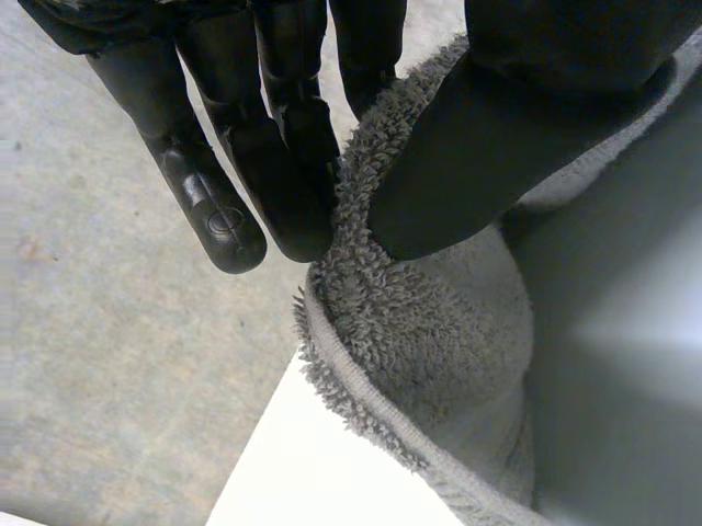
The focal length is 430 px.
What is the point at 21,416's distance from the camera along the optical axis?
0.586 m

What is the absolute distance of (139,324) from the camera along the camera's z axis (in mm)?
637

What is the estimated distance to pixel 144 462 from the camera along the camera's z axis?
25.08 inches

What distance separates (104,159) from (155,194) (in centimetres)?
8.3

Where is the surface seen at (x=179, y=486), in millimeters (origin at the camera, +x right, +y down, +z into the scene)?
(-264, 336, 653)

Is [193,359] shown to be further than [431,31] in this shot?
No

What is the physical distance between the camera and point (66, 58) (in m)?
0.609

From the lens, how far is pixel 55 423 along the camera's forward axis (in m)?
0.600

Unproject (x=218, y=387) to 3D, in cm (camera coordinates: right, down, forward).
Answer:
(-20.9, 19.0, 67.4)

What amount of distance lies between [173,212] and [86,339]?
0.727 feet

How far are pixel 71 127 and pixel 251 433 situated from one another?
0.531 meters

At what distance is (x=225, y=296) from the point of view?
0.679 m

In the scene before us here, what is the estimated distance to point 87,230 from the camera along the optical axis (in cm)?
61.5

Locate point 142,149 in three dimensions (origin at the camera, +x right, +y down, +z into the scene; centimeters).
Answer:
(-31.5, -17.6, 64.1)

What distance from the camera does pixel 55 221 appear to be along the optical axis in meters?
0.602

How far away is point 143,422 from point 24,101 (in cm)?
48.5

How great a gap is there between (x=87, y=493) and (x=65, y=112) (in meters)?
0.547

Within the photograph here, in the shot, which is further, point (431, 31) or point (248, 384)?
point (431, 31)

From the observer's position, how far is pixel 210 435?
669 mm

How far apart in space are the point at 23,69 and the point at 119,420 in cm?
51.3
